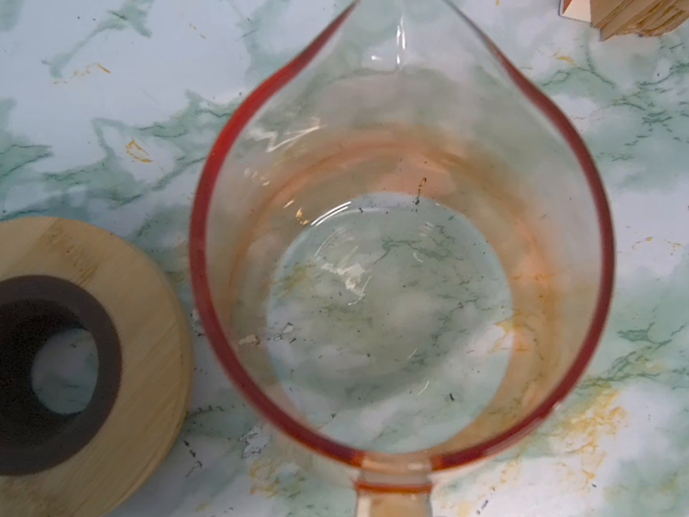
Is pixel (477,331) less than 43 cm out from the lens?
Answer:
Yes
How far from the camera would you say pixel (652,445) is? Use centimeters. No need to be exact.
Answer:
18 cm
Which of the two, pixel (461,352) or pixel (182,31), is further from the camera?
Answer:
Pixel (182,31)
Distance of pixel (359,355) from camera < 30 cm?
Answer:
Yes
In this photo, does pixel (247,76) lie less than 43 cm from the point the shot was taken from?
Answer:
Yes
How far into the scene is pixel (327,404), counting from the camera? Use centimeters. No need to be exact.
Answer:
18 cm
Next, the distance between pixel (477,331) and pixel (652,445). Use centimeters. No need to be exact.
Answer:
8 cm
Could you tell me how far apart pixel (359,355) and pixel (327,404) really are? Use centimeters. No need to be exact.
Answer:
2 cm
